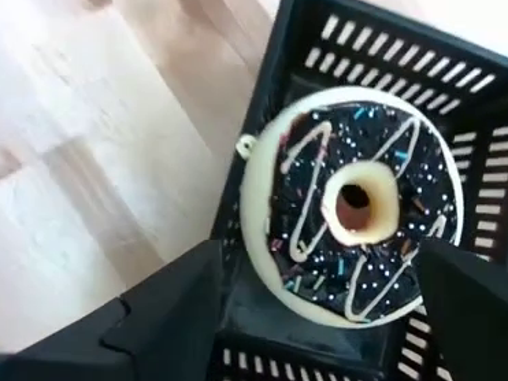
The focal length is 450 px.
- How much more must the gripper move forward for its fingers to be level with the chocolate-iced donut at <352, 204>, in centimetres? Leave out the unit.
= 4.9
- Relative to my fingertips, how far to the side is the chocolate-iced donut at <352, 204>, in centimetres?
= right 1.2
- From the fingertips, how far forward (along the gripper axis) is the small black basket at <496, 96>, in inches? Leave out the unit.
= 3.8
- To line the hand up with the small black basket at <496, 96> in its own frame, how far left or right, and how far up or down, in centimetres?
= right 7.9; up 2.5
